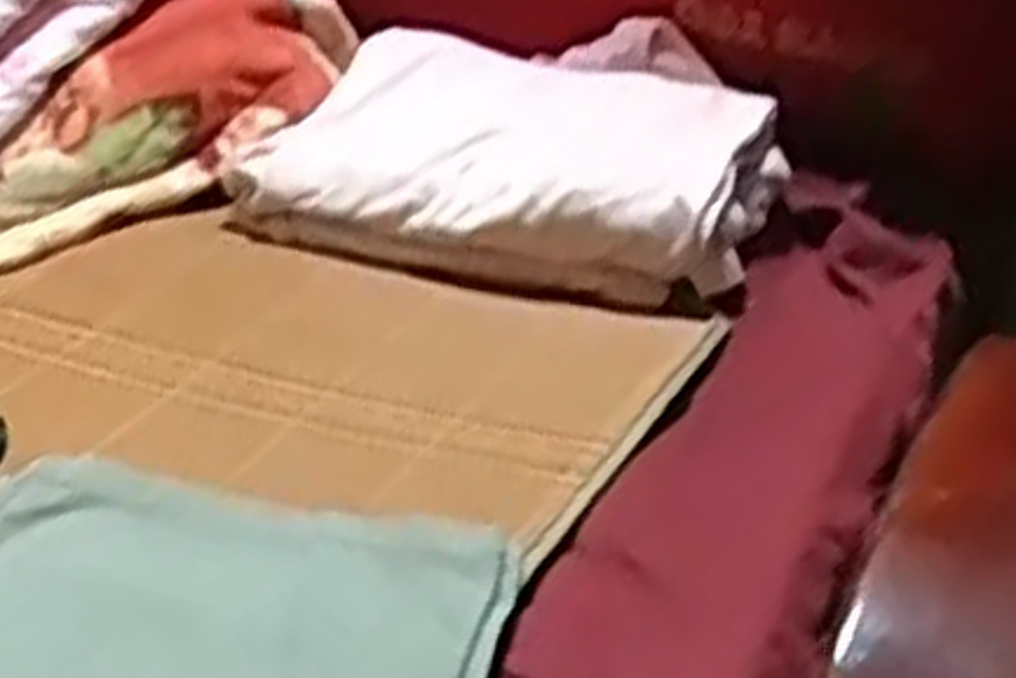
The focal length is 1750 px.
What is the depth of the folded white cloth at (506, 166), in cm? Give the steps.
Opposite edges: (223, 176), (744, 275)
True size ≈ 31.4 cm
Apparent size = √((744 - 223)² + (275 - 176)²) = 530 px
Depth = focal length × true size / apparent size = 1750 × 31.4 / 530 = 103.7 cm
